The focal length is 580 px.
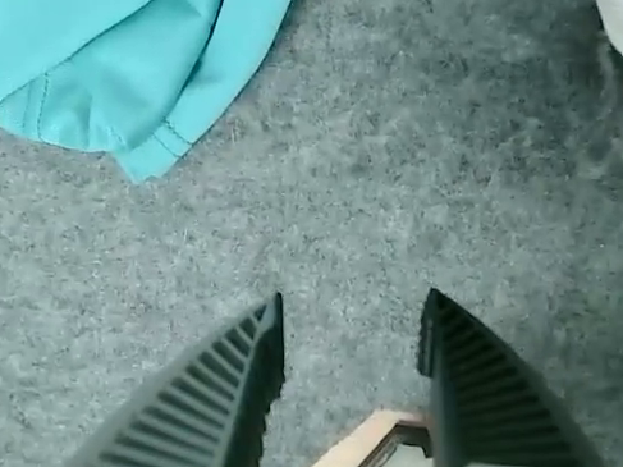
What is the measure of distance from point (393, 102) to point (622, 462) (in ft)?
0.555

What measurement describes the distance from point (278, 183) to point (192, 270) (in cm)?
4.8

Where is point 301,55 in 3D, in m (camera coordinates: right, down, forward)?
(-0.004, -0.062, 0.199)

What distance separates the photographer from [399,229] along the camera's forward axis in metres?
0.211

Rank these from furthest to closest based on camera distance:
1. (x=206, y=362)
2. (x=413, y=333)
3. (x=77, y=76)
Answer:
(x=413, y=333) > (x=77, y=76) > (x=206, y=362)

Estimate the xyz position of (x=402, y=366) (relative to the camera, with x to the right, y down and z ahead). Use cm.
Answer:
(3.6, 5.2, 22.5)

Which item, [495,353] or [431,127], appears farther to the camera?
[431,127]

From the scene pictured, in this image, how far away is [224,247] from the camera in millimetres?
220

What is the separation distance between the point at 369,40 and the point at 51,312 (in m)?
0.161

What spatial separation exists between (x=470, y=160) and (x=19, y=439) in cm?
21.8

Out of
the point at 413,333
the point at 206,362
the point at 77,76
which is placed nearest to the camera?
the point at 206,362

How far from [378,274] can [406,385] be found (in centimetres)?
4.7

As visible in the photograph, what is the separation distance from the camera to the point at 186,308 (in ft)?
0.748

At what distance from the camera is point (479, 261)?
0.694 feet

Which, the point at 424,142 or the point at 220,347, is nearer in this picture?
the point at 220,347

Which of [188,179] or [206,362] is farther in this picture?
[188,179]

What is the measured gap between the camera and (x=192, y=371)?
10.2cm

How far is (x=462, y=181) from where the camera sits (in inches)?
8.05

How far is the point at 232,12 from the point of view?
17.4 cm

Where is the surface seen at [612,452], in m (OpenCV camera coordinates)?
(0.119, 0.087, 0.227)

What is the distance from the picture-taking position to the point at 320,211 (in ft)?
0.698

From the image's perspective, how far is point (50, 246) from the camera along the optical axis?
0.744 feet
